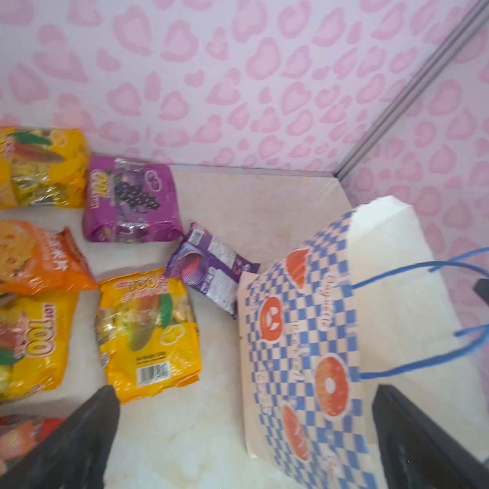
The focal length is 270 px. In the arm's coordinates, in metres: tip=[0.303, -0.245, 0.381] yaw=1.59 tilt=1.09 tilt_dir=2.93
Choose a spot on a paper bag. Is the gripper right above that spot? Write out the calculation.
Paper bag: pixel (321, 333)
Going straight down, the gripper lands at: (137, 428)
Error right in the image ≈ 0.138 m
Error up in the image ≈ 0.069 m
Image right, in the arm's axes = (cos(yaw), sin(yaw)) = (cos(1.59), sin(1.59)) = (-0.019, 1.000)
Image up, in the arm's axes = (-sin(yaw), cos(yaw)) = (-1.000, -0.019)
Move = error right · image right + error up · image up = 0.138 · (-0.019, 1.000) + 0.069 · (-1.000, -0.019) = (-0.072, 0.137) m
Target = tip + move = (0.303, -0.245) + (-0.072, 0.137) = (0.231, -0.108) m
Length of the move = √((-0.072)² + 0.137²) = 0.155 m
Lined up (within 0.02 m)? 0.155 ≥ 0.02, so no
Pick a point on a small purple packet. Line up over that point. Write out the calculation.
Small purple packet: pixel (131, 212)
Going straight down, the gripper lands at: (137, 428)
Error right in the image ≈ -0.071 m
Error up in the image ≈ 0.289 m
Image right, in the arm's axes = (cos(yaw), sin(yaw)) = (cos(1.59), sin(1.59)) = (-0.019, 1.000)
Image up, in the arm's axes = (-sin(yaw), cos(yaw)) = (-1.000, -0.019)
Move = error right · image right + error up · image up = -0.071 · (-0.019, 1.000) + 0.289 · (-1.000, -0.019) = (-0.288, -0.076) m
Target = tip + move = (0.303, -0.245) + (-0.288, -0.076) = (0.015, -0.321) m
Length of the move = √((-0.288)² + (-0.076)²) = 0.298 m
Lined up before the move (within 0.02 m)? 0.298 ≥ 0.02, so no
